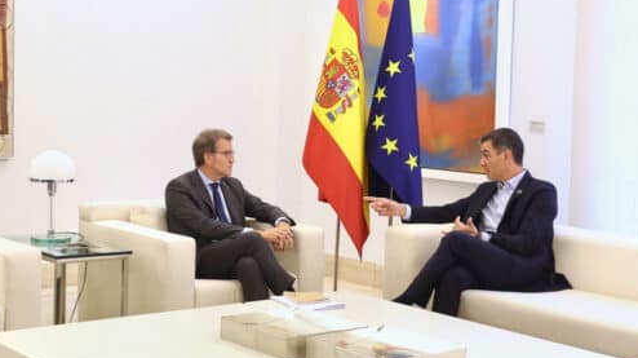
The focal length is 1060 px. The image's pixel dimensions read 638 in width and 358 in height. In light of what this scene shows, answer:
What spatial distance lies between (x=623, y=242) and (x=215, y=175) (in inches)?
94.6

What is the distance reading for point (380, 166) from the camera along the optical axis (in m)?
6.42

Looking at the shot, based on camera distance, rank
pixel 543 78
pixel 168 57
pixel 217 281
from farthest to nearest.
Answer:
pixel 168 57
pixel 543 78
pixel 217 281

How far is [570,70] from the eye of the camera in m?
6.90

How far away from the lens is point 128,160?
27.2 ft

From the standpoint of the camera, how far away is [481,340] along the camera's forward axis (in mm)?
4304

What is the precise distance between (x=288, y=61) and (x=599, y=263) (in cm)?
388

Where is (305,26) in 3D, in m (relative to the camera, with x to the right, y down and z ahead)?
(-0.12, -1.30, 9.07)

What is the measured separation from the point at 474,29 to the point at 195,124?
249 centimetres

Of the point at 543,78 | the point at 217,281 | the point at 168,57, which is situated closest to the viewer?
the point at 217,281

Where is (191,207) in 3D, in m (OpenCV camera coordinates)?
(-0.73, 0.16, 6.15)

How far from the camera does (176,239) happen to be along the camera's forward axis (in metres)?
5.67

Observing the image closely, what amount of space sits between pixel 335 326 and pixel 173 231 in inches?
90.1

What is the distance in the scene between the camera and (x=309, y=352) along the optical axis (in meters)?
3.87

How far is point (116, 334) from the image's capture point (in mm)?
4218

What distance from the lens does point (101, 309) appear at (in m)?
6.16

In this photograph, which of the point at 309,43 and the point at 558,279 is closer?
the point at 558,279

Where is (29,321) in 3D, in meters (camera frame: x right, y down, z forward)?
(-1.40, 0.69, 5.20)

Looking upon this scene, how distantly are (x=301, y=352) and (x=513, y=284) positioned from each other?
7.34 feet

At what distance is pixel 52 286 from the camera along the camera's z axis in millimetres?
7778

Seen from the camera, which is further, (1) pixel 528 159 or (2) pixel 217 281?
(1) pixel 528 159

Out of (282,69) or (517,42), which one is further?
(282,69)

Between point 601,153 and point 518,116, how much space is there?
0.67 metres
